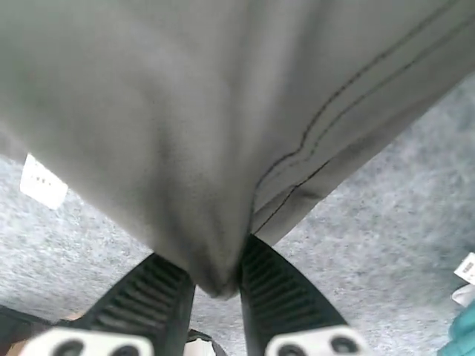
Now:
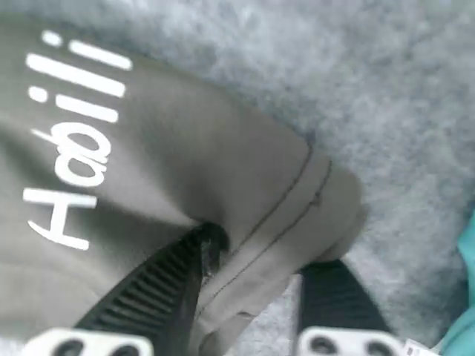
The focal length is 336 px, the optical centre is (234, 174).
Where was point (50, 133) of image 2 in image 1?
out of view
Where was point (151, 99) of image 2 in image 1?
out of view
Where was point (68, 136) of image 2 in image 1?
out of view
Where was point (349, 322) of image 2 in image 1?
on the gripper
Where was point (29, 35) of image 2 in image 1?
out of view
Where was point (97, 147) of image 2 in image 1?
out of view
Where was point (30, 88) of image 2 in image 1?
out of view
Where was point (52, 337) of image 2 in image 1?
on the gripper
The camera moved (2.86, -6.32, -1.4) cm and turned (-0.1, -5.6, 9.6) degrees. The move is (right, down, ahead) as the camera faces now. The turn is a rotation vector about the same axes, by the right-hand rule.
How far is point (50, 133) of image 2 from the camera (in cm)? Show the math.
Same point in image 1: out of view, so can't triangulate
Estimated depth ≈ 11.3 cm
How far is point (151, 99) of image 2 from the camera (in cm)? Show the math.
Same point in image 1: out of view, so can't triangulate
Estimated depth ≈ 10.6 cm
